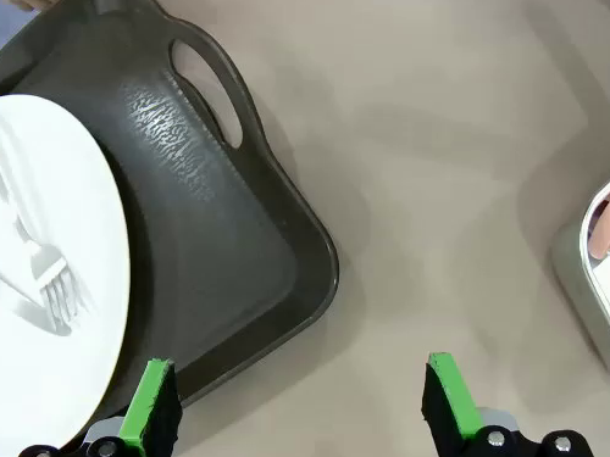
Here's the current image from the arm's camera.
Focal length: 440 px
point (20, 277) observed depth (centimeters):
25.3
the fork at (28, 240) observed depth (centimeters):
25.5
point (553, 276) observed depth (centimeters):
22.8
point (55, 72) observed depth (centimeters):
27.9
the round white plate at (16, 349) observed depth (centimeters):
24.5
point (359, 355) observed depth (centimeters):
23.2
